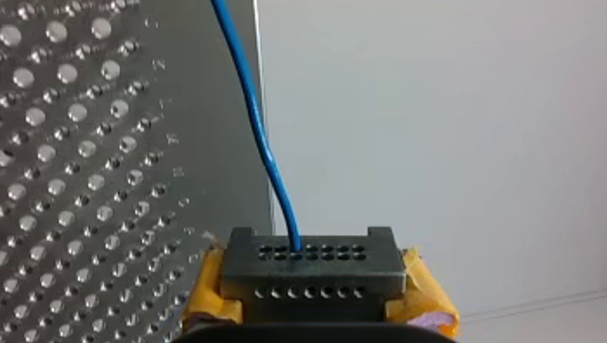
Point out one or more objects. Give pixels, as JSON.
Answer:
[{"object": "cable", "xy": [257, 129]}]

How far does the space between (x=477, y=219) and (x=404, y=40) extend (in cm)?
48.0

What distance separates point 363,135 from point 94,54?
0.828 metres

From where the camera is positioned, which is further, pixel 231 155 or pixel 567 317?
pixel 567 317

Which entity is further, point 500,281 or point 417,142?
point 500,281

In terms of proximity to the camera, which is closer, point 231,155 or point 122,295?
point 231,155

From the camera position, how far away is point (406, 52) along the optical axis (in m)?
0.988

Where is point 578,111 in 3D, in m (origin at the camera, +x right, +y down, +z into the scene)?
(0.594, -0.129, 1.143)

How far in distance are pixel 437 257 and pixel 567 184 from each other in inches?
13.53

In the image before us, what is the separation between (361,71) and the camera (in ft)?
3.225

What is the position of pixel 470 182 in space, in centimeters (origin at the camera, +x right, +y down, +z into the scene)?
(37.3, 2.5, 116.5)

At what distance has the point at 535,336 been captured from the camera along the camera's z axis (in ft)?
4.176

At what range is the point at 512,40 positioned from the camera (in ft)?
3.400

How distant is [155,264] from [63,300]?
5.8 centimetres

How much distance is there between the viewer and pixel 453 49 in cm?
101.1

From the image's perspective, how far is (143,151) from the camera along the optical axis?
0.280 metres

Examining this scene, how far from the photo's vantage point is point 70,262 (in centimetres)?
30.1

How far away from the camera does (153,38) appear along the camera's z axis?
256 mm
